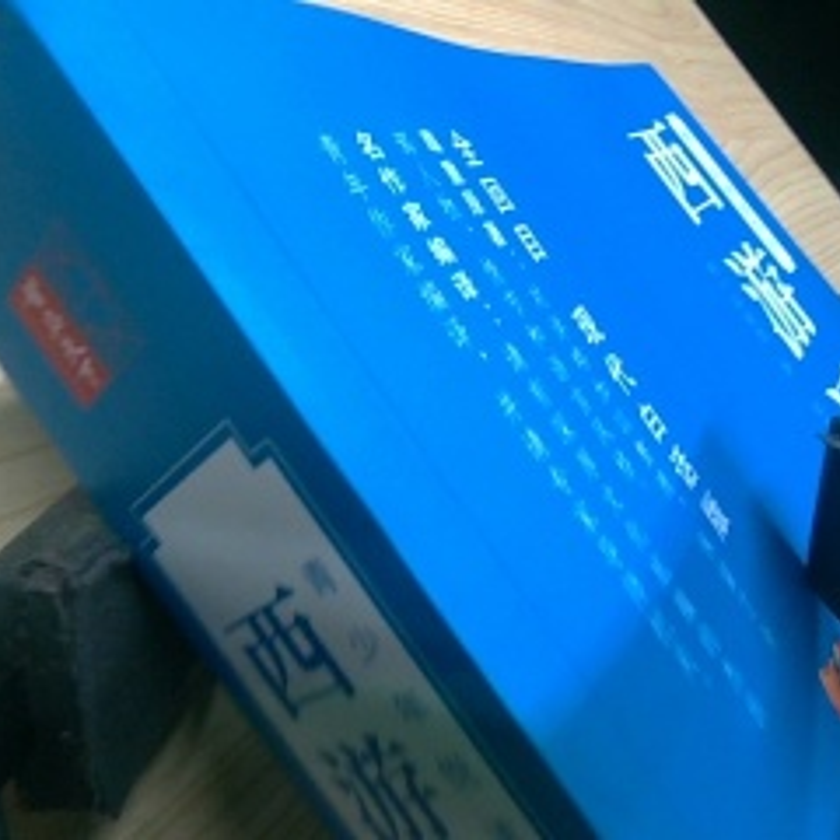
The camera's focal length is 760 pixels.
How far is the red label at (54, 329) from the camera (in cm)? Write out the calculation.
Actual size ≈ 1.1 cm
Endpoints: (22, 281), (98, 394)
Size in pixels = sqrt((98 - 22)^2 + (394 - 281)^2) = 136 px
Distance = focal length * actual size / size in pixels = 760 * 1.1 / 136 = 6.1 cm
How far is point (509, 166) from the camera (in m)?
0.092
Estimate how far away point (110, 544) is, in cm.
6.3
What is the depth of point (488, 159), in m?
0.090
